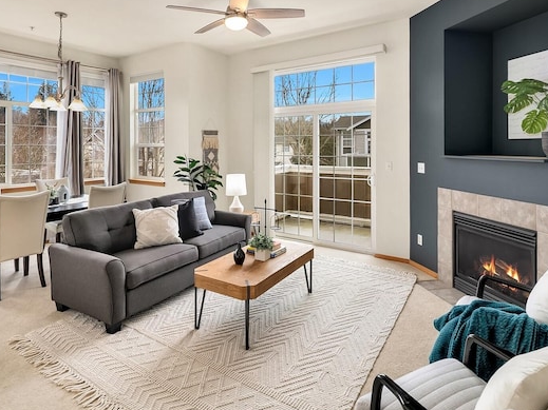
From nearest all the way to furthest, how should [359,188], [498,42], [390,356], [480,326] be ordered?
[480,326], [390,356], [498,42], [359,188]

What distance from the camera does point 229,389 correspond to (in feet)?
7.16

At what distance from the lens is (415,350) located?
2663 millimetres

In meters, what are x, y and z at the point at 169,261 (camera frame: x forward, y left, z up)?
(3.24, 0.89, -0.49)

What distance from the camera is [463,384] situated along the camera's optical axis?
155 cm

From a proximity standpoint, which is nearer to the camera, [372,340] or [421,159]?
[372,340]

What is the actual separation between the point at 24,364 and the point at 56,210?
2.18 m

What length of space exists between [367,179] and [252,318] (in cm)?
277

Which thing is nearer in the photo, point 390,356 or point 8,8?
point 390,356

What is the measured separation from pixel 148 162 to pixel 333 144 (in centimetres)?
303

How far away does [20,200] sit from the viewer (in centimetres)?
339

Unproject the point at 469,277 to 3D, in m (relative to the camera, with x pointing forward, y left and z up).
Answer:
(3.81, -1.90, -0.71)

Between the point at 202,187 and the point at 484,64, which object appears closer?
the point at 484,64

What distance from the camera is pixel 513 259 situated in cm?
334

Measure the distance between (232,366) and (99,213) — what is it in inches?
73.9

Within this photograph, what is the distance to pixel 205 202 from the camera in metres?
4.64

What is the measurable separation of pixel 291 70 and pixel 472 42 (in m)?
2.31

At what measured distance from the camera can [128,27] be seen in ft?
15.6

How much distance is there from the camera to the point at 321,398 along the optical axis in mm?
2118

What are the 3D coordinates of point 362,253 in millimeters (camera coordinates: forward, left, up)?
(5217, -1189, -655)

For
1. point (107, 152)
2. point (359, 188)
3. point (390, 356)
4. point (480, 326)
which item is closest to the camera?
point (480, 326)

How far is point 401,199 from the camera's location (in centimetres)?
480

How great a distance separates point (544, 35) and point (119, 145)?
573 centimetres
